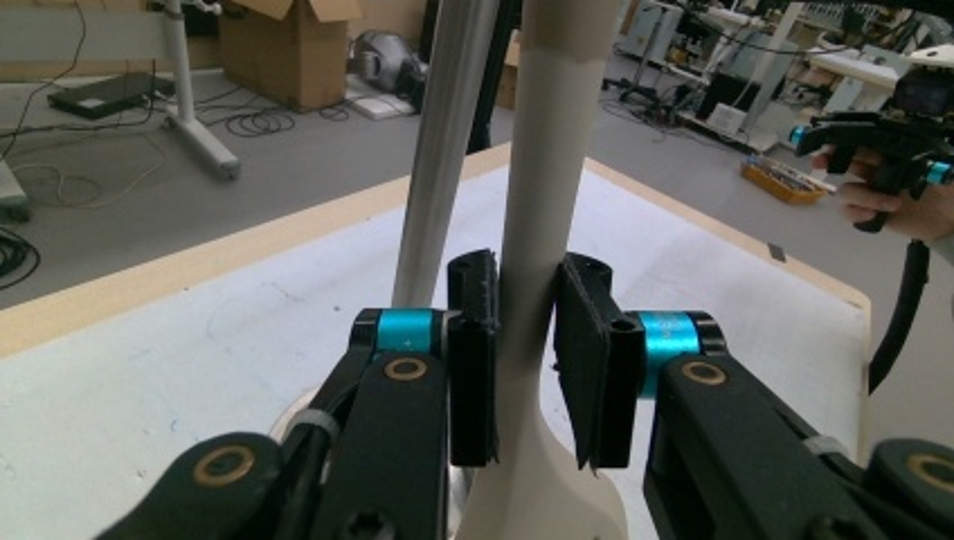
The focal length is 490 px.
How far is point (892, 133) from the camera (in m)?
0.424
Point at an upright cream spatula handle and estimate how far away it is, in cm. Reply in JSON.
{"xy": [545, 212], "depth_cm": 9.1}
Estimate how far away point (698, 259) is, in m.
0.640
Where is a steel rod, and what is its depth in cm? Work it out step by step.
Position in the image: (442, 158)
Edge pixels: (416, 147), (462, 157)
Apparent size = sqrt((462 - 416)**2 + (157 - 147)**2) = 47 px
Real size ~ 1.7 cm
Distance = focal length * real size / apparent size = 490 * 1.7 / 47 = 17.7 cm
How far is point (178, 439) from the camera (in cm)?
30.3
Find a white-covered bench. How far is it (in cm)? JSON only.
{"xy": [169, 372], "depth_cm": 33.8}
